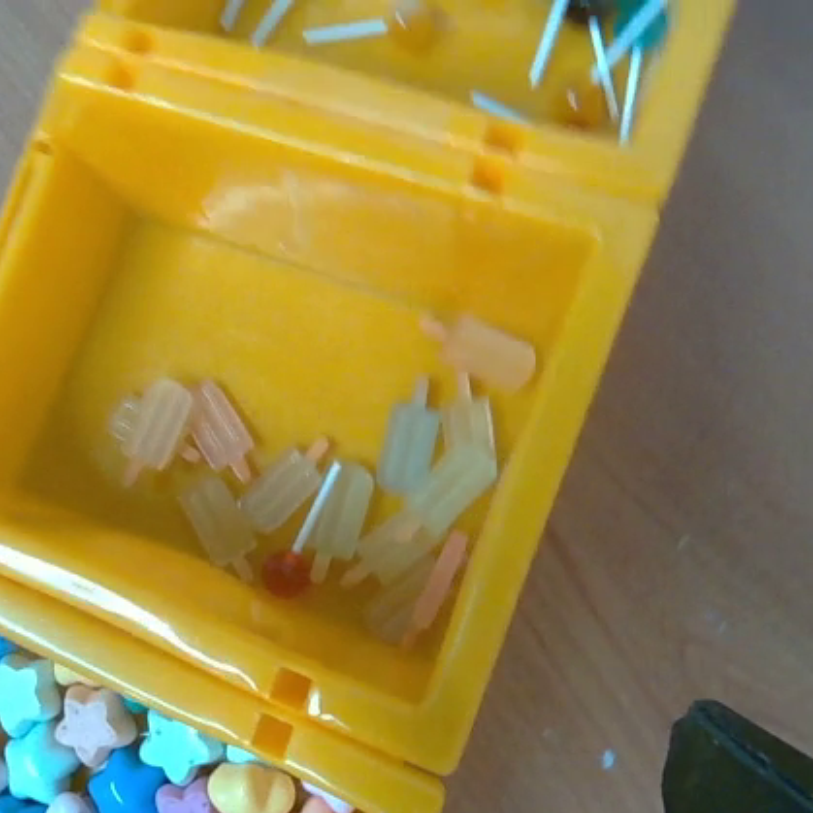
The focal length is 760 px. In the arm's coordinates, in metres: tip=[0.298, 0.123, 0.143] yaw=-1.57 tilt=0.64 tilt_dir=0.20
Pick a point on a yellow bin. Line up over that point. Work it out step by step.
Yellow bin: at (247, 218)
Spot straight below the gripper: (371, 685)
Gap right in the image ≈ -0.039 m
Gap up in the image ≈ 0.125 m
Image right, in the arm's axes = (cos(yaw), sin(yaw)) = (cos(-1.57), sin(-1.57)) = (0.001, -1.000)
Image up, in the arm's axes = (-sin(yaw), cos(yaw)) = (1.000, 0.001)
Move = gap right * image right + gap up * image up = -0.039 * (0.001, -1.000) + 0.125 * (1.000, 0.001) = (0.125, 0.039) m
Goal = tip + move = (0.298, 0.123) + (0.125, 0.039) = (0.423, 0.162) m
Length of the move = sqrt(0.125^2 + 0.039^2) = 0.131 m
Already lined up (within 0.02 m)? 0.131 >= 0.02, so no
